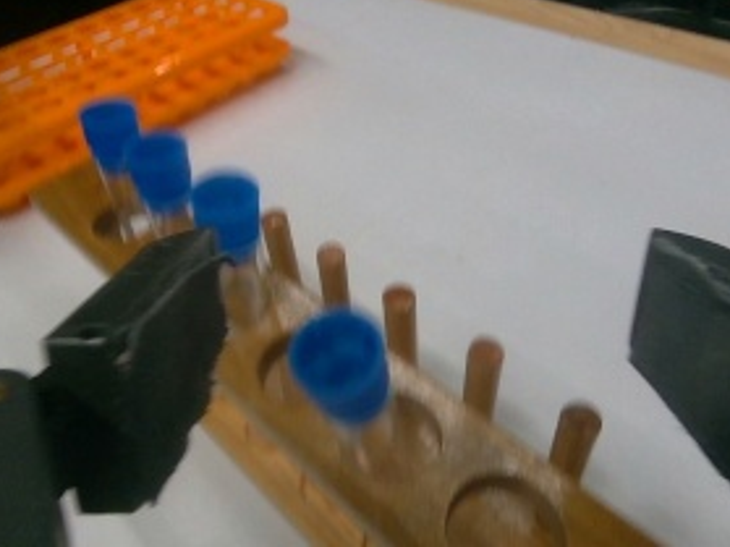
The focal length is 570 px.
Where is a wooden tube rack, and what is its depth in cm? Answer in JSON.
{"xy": [485, 495], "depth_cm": 11.8}
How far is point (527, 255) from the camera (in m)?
0.28
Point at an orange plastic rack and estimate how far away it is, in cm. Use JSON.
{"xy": [176, 45], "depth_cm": 38.5}
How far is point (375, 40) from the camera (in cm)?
46.9
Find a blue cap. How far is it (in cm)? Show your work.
Location: (338, 354)
Edge pixels: (306, 324), (385, 404)
Span in the image = √((385 − 306)² + (404 − 324)²) = 112 px
True span ≈ 1.9 cm
Depth = focal length × true span / span in the image = 570 × 1.9 / 112 = 9.7 cm
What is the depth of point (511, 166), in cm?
33.3
